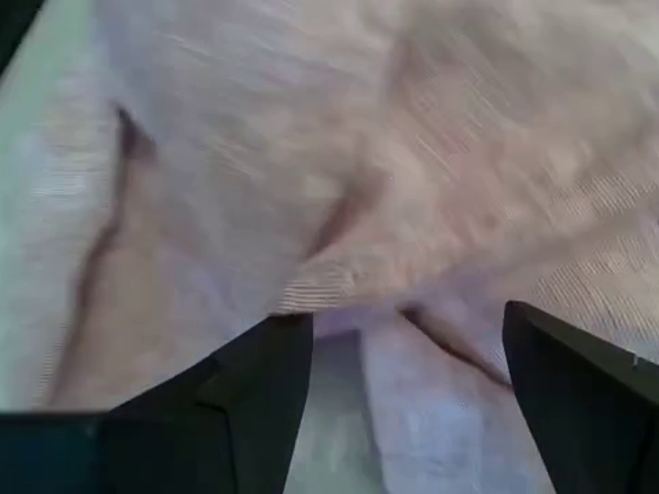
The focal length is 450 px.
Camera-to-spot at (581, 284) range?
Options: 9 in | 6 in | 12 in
6 in
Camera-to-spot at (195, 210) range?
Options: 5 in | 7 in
7 in
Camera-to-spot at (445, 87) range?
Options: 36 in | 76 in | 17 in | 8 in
8 in
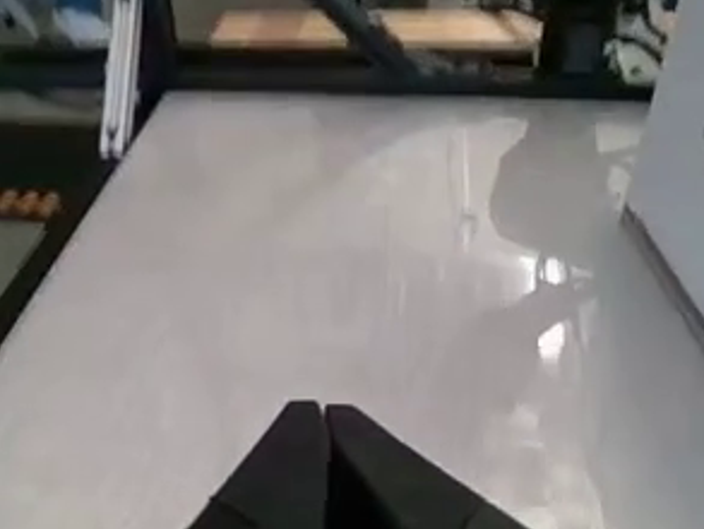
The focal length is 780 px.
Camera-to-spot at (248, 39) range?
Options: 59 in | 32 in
32 in
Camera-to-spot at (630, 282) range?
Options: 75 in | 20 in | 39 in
20 in
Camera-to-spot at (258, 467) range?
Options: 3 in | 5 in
3 in
